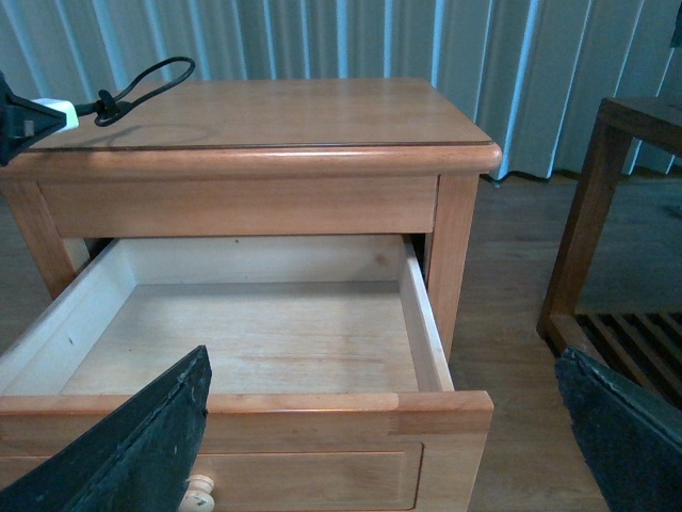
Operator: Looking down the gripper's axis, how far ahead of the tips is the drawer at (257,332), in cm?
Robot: 28.6 centimeters
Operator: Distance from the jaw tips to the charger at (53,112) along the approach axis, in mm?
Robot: 260 millimeters
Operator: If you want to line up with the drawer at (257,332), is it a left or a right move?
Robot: left
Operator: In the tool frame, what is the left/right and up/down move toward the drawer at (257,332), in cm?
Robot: 10.2 centimeters left, 23.0 centimeters down
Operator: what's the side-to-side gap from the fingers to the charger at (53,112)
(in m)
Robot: 0.230 meters left
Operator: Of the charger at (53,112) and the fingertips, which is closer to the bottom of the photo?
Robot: the fingertips
